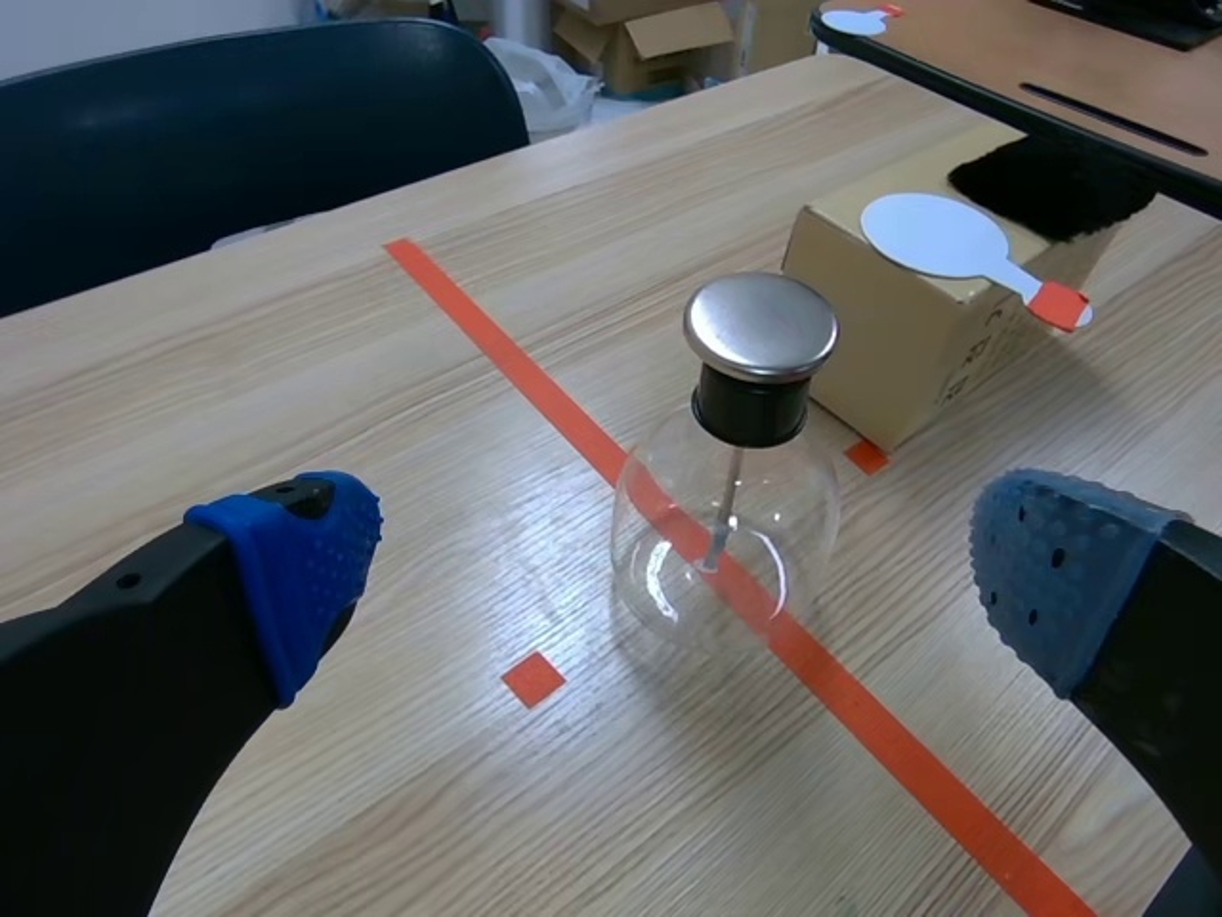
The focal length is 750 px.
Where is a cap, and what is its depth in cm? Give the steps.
Pixel: (760, 329)
Edge pixels: (684, 328), (837, 328)
Size in pixels = 837 - 684 = 153 px
Actual size ~ 4.8 cm
Distance from the camera = focal length * actual size / size in pixels = 750 * 4.8 / 153 = 23.5 cm
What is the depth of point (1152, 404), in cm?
43.9
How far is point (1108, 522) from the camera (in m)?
0.079
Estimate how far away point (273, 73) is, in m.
0.532
